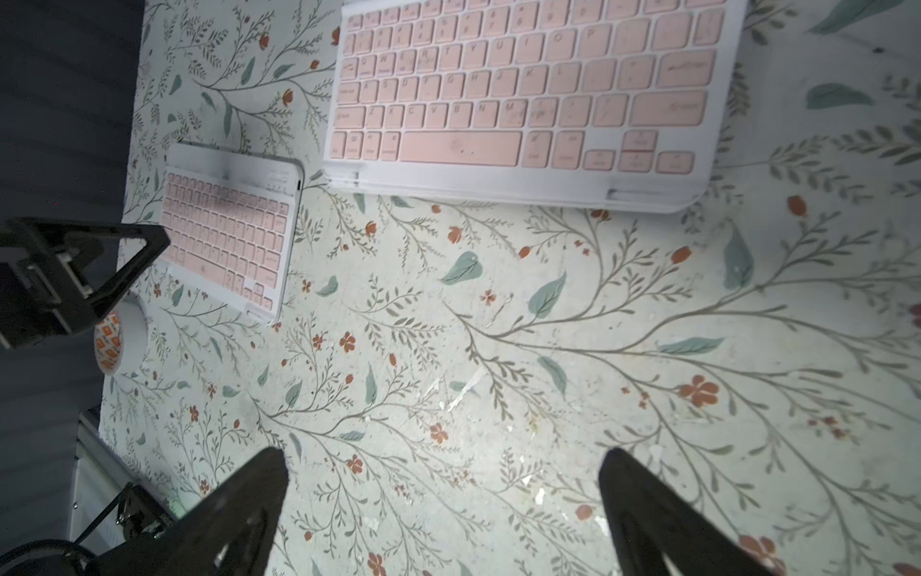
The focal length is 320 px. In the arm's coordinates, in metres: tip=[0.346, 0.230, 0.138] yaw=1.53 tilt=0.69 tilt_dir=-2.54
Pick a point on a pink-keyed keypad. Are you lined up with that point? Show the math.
Pink-keyed keypad: at (484, 82)
Where the gripper would land if lowered vertically: (533, 381)
Offset right in the image ≈ -0.022 m
Offset up in the image ≈ 0.173 m
Image right, in the arm's axes = (cos(yaw), sin(yaw)) = (cos(1.53), sin(1.53)) = (0.041, 0.999)
Image up, in the arm's axes = (-sin(yaw), cos(yaw)) = (-0.999, 0.041)
Move = offset right × image right + offset up × image up = -0.022 × (0.041, 0.999) + 0.173 × (-0.999, 0.041) = (-0.174, -0.015) m
Goal = tip + move = (0.346, 0.230) + (-0.174, -0.015) = (0.172, 0.215) m
Distance to move = √((-0.174)² + (-0.015)²) = 0.175 m
Lined up (within 0.02 m)? 0.175 ≥ 0.02, so no
